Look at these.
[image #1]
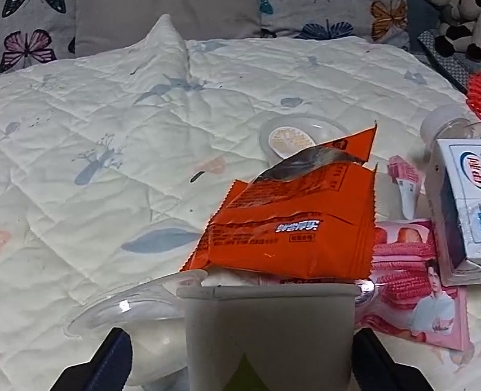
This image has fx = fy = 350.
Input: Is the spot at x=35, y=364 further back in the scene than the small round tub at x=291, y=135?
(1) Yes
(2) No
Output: 2
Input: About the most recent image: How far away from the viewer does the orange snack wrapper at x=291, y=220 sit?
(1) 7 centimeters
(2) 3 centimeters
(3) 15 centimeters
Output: 3
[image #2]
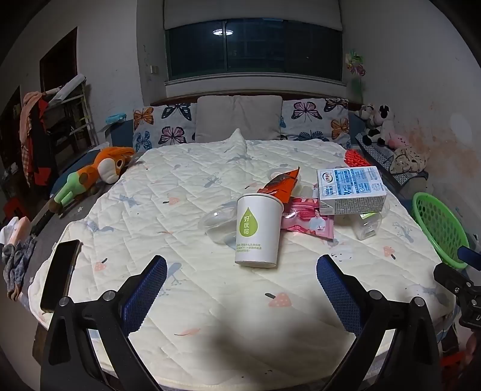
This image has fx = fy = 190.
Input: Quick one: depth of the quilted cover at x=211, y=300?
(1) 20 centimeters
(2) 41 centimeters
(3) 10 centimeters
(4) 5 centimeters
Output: 1
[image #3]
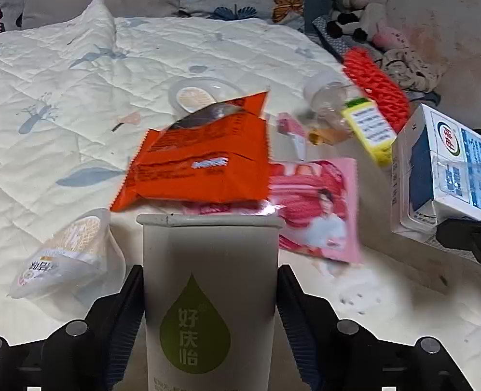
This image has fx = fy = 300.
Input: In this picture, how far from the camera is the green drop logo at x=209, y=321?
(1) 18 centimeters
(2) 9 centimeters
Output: 2
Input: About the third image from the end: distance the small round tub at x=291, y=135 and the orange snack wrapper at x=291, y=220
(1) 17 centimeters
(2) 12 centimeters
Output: 2
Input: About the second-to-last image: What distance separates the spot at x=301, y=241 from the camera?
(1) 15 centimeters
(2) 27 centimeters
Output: 2
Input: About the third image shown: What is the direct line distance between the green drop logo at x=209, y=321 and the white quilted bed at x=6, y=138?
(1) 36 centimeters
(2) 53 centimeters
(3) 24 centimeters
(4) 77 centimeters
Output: 3
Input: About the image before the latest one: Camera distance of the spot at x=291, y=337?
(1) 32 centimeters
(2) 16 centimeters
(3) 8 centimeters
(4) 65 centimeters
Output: 2
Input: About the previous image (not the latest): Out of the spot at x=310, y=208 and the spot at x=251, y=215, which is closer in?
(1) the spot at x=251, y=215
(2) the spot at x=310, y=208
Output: 1
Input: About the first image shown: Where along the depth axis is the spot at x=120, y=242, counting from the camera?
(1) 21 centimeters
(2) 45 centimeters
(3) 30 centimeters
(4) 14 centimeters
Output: 1
